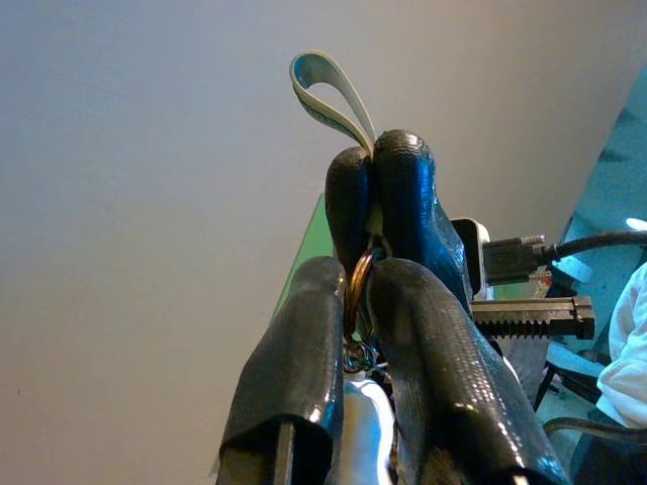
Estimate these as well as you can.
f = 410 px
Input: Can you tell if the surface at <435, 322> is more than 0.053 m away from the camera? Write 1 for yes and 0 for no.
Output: 1
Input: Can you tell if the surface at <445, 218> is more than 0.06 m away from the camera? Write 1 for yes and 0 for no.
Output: 1
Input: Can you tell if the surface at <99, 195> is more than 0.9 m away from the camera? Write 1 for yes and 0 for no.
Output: 0
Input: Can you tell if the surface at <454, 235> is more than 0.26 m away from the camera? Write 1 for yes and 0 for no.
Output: 0
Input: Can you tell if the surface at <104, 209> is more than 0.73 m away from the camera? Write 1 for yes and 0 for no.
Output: 0
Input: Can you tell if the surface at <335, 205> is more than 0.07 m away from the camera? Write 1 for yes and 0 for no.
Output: 1
